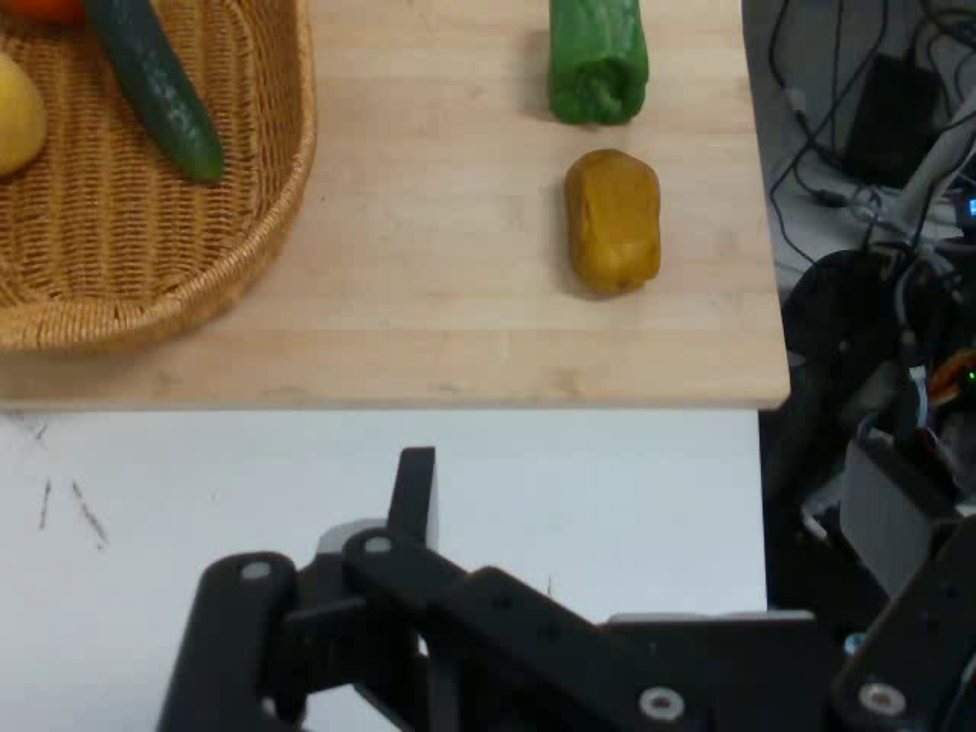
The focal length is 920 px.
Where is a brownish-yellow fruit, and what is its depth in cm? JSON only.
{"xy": [612, 189], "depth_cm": 53.9}
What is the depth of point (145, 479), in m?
0.510
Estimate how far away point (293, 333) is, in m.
0.544
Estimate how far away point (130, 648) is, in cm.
47.4
